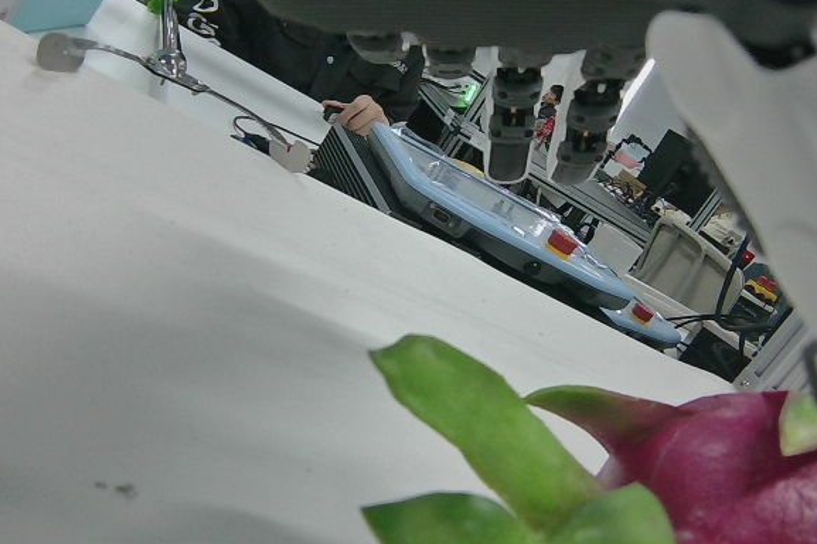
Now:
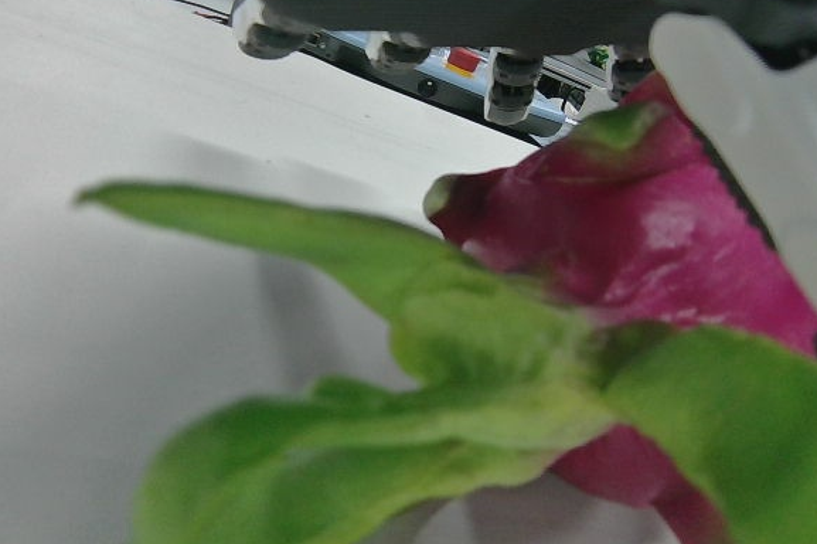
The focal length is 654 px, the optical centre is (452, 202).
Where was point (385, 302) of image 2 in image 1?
out of view
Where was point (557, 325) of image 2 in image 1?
out of view
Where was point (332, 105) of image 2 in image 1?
[520, 332]
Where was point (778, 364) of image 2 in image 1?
out of view
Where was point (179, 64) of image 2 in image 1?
[426, 306]
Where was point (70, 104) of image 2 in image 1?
hidden
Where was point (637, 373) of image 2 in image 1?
out of view
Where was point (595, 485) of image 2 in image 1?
out of view
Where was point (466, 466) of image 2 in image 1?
out of view
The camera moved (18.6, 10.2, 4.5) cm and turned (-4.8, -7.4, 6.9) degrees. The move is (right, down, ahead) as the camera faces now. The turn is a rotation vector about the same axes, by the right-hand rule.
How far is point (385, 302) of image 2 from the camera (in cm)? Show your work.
Same point in image 1: out of view, so can't triangulate
Estimated depth ≈ 11.6 cm
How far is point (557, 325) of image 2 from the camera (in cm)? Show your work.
Same point in image 1: out of view, so can't triangulate
Estimated depth ≈ 10.9 cm
